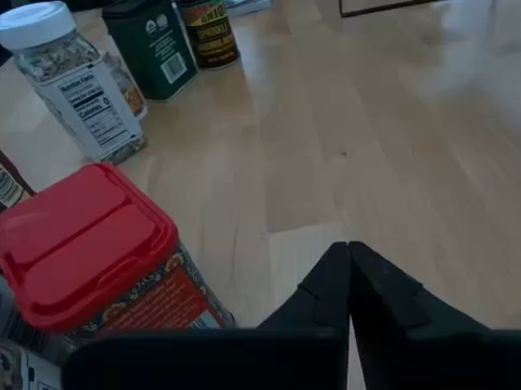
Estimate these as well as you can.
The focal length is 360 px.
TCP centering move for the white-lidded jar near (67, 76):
17.1 cm left, 4.9 cm up
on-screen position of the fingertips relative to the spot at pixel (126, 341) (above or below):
above
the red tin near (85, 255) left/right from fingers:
8.3 cm left
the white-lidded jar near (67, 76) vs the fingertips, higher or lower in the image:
higher
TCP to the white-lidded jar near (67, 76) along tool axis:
14.3 cm
